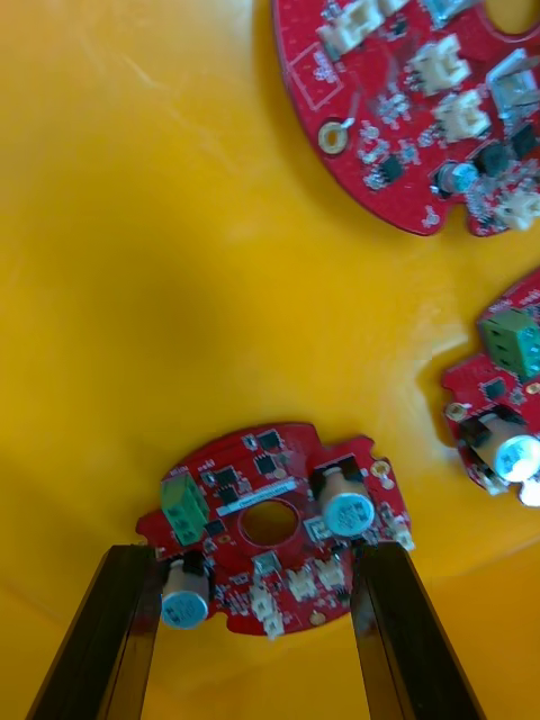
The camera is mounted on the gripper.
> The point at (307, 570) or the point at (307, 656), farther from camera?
The point at (307, 656).
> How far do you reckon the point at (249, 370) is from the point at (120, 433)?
Around 45 mm.
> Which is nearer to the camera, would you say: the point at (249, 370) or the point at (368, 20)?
The point at (368, 20).
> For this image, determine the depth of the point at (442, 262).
Around 123 mm.
